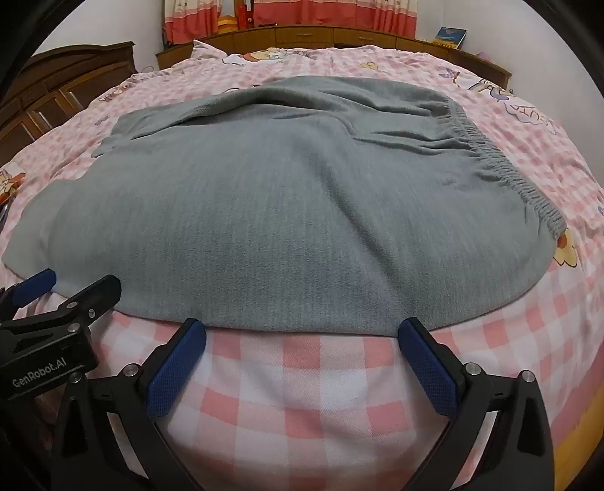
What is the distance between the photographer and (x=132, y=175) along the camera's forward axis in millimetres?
138

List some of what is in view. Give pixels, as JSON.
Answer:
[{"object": "pillow", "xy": [211, 49]}]

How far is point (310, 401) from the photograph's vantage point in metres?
0.084

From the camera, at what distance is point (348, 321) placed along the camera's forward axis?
9.8 cm

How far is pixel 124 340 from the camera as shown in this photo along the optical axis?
8.9 centimetres

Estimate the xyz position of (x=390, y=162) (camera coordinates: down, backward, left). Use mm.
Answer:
(-72, -164, -69)

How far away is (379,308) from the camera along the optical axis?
100 millimetres

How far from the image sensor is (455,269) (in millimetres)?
101

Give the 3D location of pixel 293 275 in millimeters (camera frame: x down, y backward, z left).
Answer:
(9, -102, 4)

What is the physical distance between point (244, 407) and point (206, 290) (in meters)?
0.056

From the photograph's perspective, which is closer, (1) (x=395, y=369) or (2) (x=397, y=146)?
(1) (x=395, y=369)

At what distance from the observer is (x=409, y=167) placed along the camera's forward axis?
0.534 feet

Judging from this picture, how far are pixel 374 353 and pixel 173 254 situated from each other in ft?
0.352

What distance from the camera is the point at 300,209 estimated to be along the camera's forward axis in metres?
0.117

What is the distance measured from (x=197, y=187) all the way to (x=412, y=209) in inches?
4.97

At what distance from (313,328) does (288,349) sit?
0.049 feet

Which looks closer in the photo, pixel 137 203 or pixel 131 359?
pixel 131 359

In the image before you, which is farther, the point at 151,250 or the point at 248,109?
the point at 248,109
